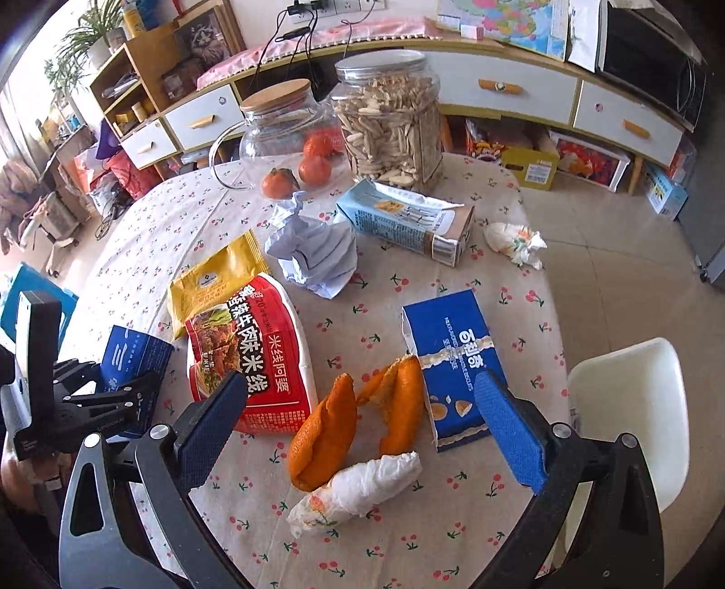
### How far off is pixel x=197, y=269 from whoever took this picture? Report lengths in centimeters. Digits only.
26.4

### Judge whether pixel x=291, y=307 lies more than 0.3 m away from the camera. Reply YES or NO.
NO.

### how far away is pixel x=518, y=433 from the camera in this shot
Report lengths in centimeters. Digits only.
7.1

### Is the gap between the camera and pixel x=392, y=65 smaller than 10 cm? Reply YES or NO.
NO.

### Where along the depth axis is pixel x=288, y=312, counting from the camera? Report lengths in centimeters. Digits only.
19.7

